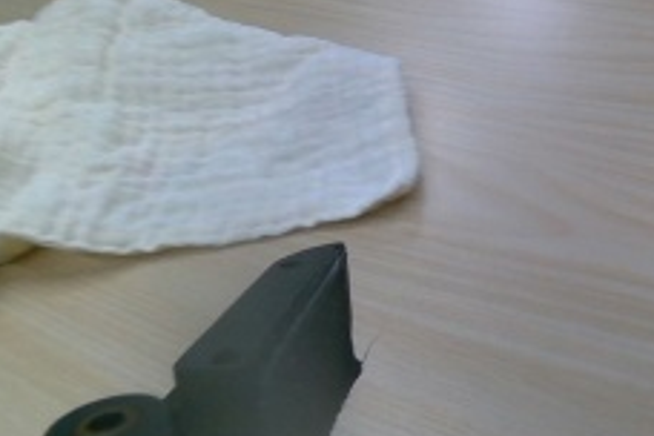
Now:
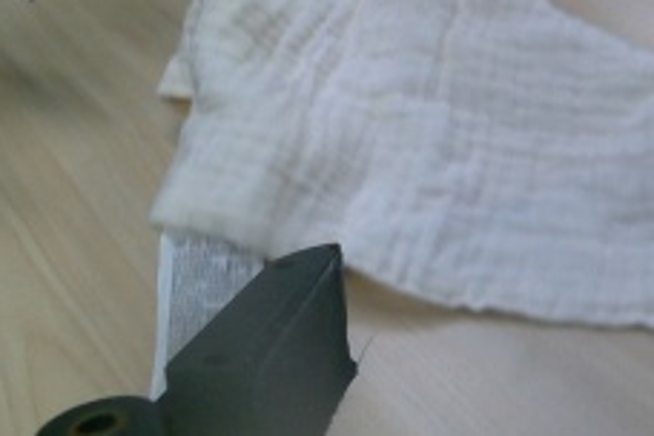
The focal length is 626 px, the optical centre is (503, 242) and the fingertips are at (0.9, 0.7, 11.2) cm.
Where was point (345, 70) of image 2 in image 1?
[8, 91]
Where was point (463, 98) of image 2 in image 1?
[130, 96]
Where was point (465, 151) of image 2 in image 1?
[135, 135]
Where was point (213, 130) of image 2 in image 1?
out of view
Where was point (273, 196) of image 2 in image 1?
out of view
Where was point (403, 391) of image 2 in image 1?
[80, 331]
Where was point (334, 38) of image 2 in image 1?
out of view
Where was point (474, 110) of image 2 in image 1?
[143, 103]
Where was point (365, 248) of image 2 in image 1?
[26, 216]
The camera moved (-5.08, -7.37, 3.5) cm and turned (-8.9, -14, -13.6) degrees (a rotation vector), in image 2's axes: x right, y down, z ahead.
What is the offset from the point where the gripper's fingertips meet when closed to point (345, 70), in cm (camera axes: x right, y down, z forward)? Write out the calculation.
Match in image 1: (8, 91)
Lens distortion: small
Corrected for the turn = (8, 91) rotated by (8.9, 14, 13.6) degrees = (252, -76)
Parallax in y = -76 - 70 = -146 px
Pixels from centre = -76 - 242 = -318 px
Depth = (focal length * move down - pixels from centre * move ahead) / parallax = (626 * (-7.37) - (-318) * 3.5) / (-146) = (-4613.62 - (-1113)) / (-146) = -3500.62 / (-146) = 24.0 cm
Right of the camera = (x - centre x) * depth / focal length = (345 - 503) * 24.0 / 626 = -6.1 cm
Down from the camera = (y - centre y) * depth / focal length = (70 - 242) * 24.0 / 626 = -6.6 cm
Offset = (right, down, depth) - fingertips = (-6.1, -6.6, 24.0) - (0.9, 0.7, 11.2) = (-7.0, -7.3, 12.8) cm
Would the fingertips close on that exact spot? no
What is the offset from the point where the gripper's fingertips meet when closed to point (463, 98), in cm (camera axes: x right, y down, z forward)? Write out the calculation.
Match in image 1: (130, 96)
Lens distortion: small
Corrected for the turn = (130, 96) rotated by (8.9, 14, 13.6) degrees = (351, -55)
Parallax in y = -55 - 98 = -153 px
Pixels from centre = -55 - 242 = -297 px
Depth = (focal length * move down - pixels from centre * move ahead) / parallax = (626 * (-7.37) - (-297) * 3.5) / (-153) = (-4613.62 - (-1039.5)) / (-153) = -3574.12 / (-153) = 23.4 cm
Right of the camera = (x - centre x) * depth / focal length = (463 - 503) * 23.4 / 626 = -1.5 cm
Down from the camera = (y - centre y) * depth / focal length = (98 - 242) * 23.4 / 626 = -5.4 cm
Offset = (right, down, depth) - fingertips = (-1.5, -5.4, 23.4) - (0.9, 0.7, 11.2) = (-2.4, -6.1, 12.2) cm
Would the fingertips close on that exact spot? no
